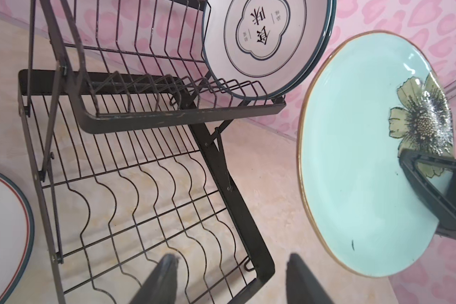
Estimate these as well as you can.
<question>In which direction and by how much should the end effector translate sideways to align with the navy lettered-rim plate at 270,8?</question>
<answer>2.1 in to the right</answer>
<question>how much to nudge the hand left or right for the dish rack at 138,192</question>
<answer>6.2 in to the left</answer>
<question>Lining up with the cream floral plate at 374,106 — what's the left/right and up/down move for the gripper?</question>
<answer>5.3 in to the right, 0.3 in up</answer>
